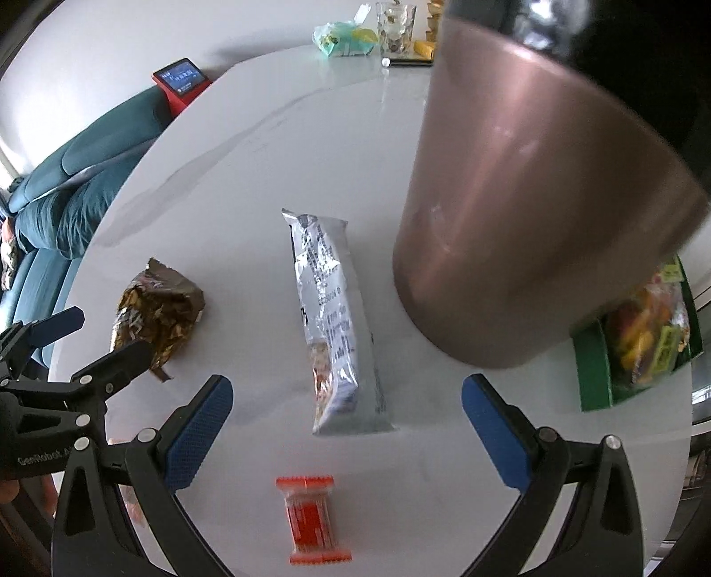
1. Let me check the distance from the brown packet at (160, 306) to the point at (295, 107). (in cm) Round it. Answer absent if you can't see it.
31 cm
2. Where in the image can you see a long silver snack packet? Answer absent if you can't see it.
(333, 320)
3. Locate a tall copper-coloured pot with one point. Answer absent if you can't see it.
(533, 199)
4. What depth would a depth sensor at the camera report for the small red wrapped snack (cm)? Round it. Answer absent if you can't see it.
11 cm
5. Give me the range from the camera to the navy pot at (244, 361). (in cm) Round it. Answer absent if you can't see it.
absent
